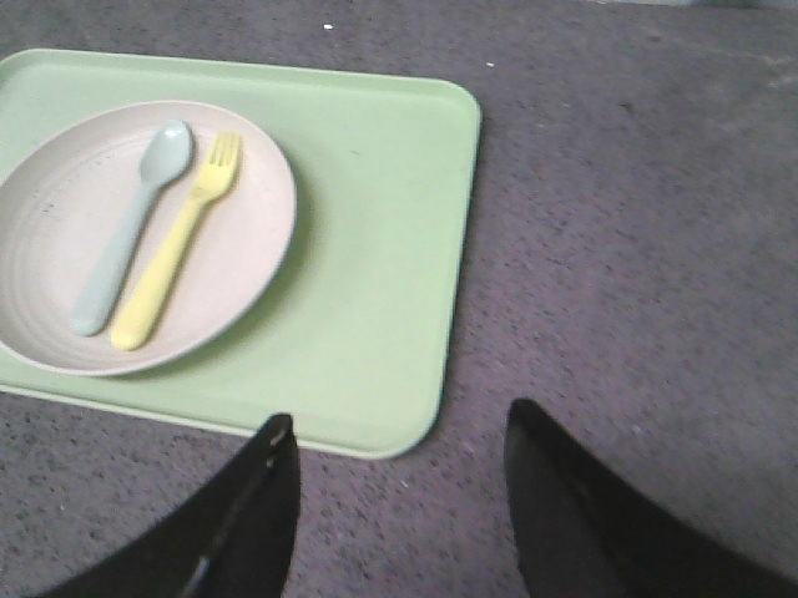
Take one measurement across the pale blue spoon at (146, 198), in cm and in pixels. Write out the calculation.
True size ≈ 16.2 cm
Edges: (78, 335), (184, 124)
Size in the image = sqrt((184 - 78)^2 + (335 - 124)^2) = 236 px
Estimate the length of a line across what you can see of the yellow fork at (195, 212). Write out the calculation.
True size ≈ 16.3 cm
Edges: (121, 348), (239, 135)
Size in the image = sqrt((239 - 121)^2 + (348 - 135)^2) = 244 px
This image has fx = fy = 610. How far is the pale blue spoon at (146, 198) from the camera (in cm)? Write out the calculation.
Depth = focal length * true size / size in the image = 610 * 16.2 / 236 = 41.9 cm
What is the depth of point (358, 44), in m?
0.478
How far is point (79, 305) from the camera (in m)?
0.373
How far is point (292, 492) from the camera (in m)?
0.102
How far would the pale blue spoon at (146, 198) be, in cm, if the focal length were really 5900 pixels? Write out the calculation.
Depth = focal length * true size / size in the image = 5900 * 16.2 / 236 = 405.0 cm
